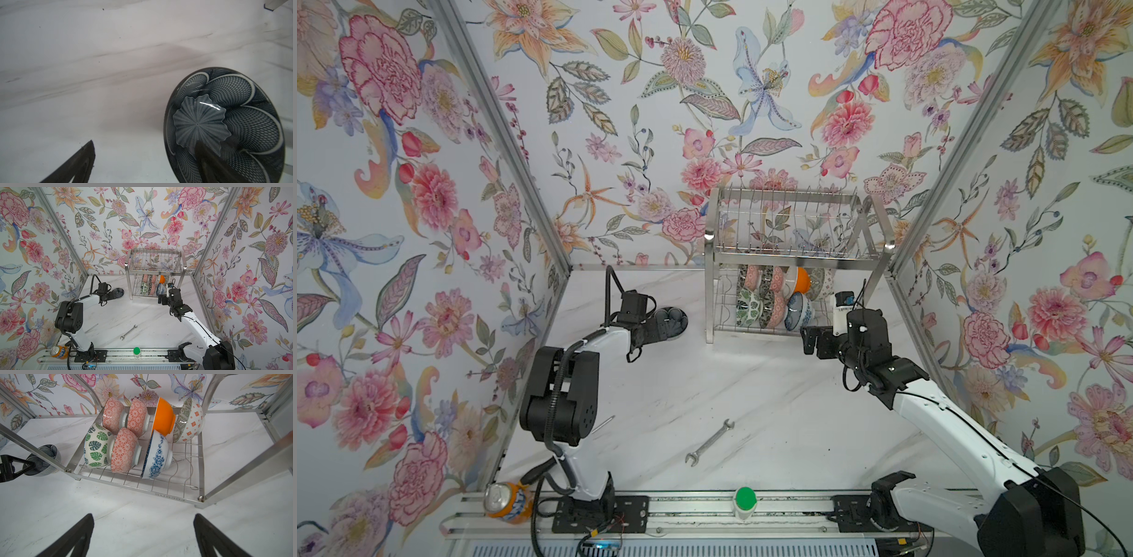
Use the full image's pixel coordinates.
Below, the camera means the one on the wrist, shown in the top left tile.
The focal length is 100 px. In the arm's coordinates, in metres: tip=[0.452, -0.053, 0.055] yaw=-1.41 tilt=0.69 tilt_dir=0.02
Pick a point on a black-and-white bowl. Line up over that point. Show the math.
Black-and-white bowl: pixel (222, 123)
Where the gripper would land: (141, 137)
Error right in the image ≈ 0.100 m
Error up in the image ≈ 0.016 m
Image right, in the arm's axes = (cos(yaw), sin(yaw)) = (cos(-1.41), sin(-1.41)) = (0.160, -0.987)
Image up, in the arm's axes = (-sin(yaw), cos(yaw)) = (0.987, 0.160)
Move = error right × image right + error up × image up = 0.100 × (0.160, -0.987) + 0.016 × (0.987, 0.160) = (0.032, -0.096) m
Goal = tip + move = (0.452, -0.053) + (0.032, -0.096) = (0.484, -0.149) m
Length of the move = √(0.032² + (-0.096)²) = 0.101 m
Lined up before moving (within 0.02 m)? 0.101 ≥ 0.02, so no
